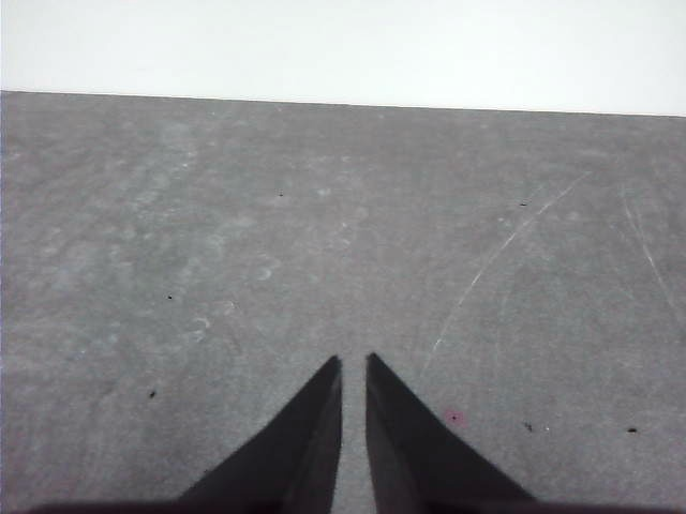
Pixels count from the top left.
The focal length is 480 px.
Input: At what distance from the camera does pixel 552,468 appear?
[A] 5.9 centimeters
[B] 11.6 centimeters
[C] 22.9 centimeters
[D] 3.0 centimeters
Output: C
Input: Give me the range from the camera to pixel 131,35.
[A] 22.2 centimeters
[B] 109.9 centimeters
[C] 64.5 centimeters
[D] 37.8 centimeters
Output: C
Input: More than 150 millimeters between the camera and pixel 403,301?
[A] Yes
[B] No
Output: A
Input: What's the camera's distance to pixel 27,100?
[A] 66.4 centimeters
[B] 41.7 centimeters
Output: A
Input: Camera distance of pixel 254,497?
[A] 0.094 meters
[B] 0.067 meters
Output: B
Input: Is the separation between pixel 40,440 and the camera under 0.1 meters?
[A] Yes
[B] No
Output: B
